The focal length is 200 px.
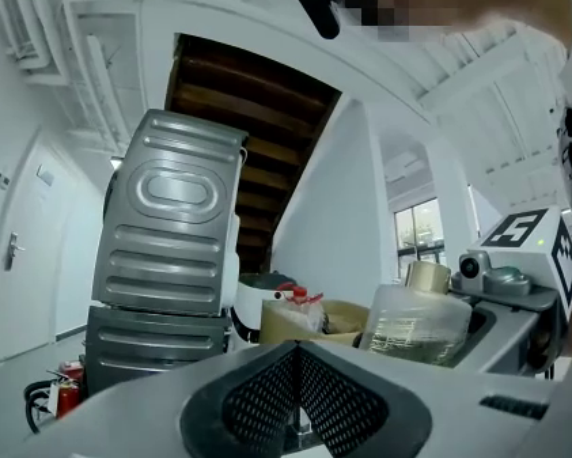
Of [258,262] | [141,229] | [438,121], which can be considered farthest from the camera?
[258,262]

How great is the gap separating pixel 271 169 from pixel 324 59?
1.085 meters

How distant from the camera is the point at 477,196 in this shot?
3.677 metres

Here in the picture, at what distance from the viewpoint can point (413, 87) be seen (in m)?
1.419

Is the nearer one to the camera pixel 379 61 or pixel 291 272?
pixel 379 61

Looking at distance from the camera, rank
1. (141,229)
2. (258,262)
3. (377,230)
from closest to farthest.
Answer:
1. (141,229)
2. (377,230)
3. (258,262)

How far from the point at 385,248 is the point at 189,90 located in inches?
69.66

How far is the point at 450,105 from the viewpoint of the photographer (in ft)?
4.296

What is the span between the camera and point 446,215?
57.66 inches

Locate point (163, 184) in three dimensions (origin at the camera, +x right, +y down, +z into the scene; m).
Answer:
(-0.483, -0.181, 0.751)

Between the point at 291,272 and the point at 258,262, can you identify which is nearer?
the point at 291,272

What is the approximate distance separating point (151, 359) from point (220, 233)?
1.776ft

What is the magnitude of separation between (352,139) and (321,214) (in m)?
0.655

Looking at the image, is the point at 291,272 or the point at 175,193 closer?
the point at 175,193

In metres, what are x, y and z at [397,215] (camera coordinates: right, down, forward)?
(2.527, -0.339, 4.281)

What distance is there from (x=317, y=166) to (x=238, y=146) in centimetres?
113.8

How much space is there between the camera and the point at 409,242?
389.8 cm

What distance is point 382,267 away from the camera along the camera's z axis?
1054 mm

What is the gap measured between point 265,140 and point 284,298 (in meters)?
1.439

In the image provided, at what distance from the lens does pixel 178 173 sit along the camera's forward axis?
0.785m

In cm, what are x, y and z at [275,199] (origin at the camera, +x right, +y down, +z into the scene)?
(-12.1, -33.0, 225.0)

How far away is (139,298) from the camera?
24.59 inches

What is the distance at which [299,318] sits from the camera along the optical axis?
78.0cm
